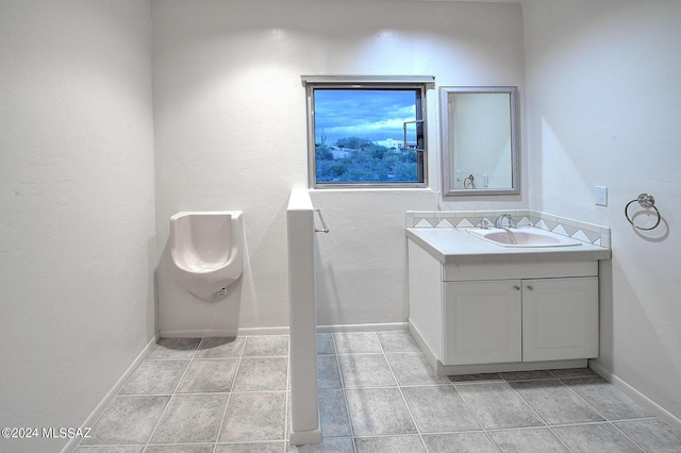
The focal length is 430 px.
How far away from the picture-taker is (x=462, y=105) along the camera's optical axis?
10.6 ft

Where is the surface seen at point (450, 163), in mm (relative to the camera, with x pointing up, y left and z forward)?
(477, -830, 3248)

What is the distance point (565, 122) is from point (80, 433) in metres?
3.18

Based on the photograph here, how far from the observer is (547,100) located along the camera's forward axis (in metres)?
2.96

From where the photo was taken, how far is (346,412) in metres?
2.20

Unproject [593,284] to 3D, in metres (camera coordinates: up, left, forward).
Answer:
(-0.33, -1.45, 2.48)

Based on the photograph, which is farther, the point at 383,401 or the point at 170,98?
the point at 170,98

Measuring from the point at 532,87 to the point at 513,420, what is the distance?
2305mm

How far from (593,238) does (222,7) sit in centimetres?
290

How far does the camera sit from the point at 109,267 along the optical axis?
236cm

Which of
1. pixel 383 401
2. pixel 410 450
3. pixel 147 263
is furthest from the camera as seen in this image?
pixel 147 263

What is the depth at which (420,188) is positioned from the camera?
10.8 ft

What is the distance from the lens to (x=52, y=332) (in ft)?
5.88

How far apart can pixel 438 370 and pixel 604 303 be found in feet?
3.34

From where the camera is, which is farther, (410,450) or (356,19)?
(356,19)

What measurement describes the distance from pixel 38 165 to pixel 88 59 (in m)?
0.74

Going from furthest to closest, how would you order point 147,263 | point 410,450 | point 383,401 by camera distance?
point 147,263
point 383,401
point 410,450

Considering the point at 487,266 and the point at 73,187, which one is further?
the point at 487,266

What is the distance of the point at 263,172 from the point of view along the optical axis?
3184mm

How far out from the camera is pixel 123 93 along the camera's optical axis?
2.60 metres

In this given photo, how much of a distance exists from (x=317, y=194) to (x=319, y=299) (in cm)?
80

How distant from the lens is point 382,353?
290cm

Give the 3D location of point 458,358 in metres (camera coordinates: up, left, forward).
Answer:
(-0.75, -0.67, 2.45)
